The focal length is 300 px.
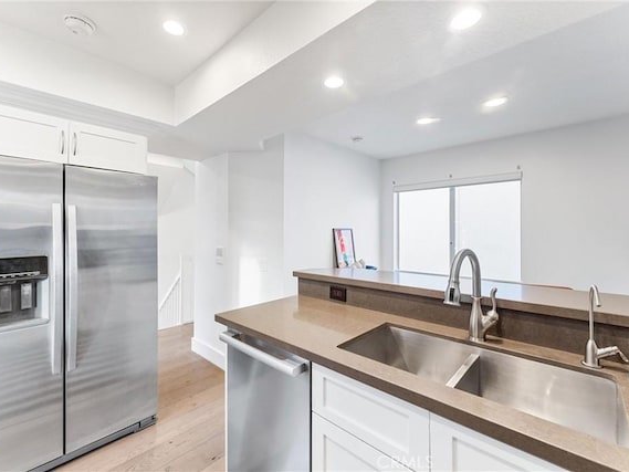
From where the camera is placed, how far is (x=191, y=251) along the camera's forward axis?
478 centimetres

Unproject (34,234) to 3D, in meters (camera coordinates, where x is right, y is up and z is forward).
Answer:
(-1.53, 0.01, 1.60)

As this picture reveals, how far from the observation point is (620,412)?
0.84 m

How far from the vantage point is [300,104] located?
204 centimetres

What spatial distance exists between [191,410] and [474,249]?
389 cm

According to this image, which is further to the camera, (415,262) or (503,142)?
(415,262)

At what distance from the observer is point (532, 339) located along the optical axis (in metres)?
1.23

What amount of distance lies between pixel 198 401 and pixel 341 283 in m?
1.71

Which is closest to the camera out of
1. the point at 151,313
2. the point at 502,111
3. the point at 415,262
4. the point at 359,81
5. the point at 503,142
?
the point at 359,81

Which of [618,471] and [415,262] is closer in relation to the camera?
[618,471]

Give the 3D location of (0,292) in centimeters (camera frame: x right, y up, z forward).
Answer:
(-166, -30, 154)

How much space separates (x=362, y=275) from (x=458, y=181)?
117 inches

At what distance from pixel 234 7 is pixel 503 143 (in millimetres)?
3599

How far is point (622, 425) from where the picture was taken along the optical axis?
0.80 m

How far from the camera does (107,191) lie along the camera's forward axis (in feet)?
6.09

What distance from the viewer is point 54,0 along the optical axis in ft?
5.07

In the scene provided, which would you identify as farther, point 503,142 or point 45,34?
point 503,142

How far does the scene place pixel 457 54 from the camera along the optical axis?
4.98ft

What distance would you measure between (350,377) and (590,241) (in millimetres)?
3738

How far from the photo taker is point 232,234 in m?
3.29

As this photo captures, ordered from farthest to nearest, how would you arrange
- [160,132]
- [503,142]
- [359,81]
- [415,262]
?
[415,262] > [503,142] > [160,132] > [359,81]

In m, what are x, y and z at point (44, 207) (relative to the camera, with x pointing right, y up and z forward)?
(-1.50, 0.16, 1.62)

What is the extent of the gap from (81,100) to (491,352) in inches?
106
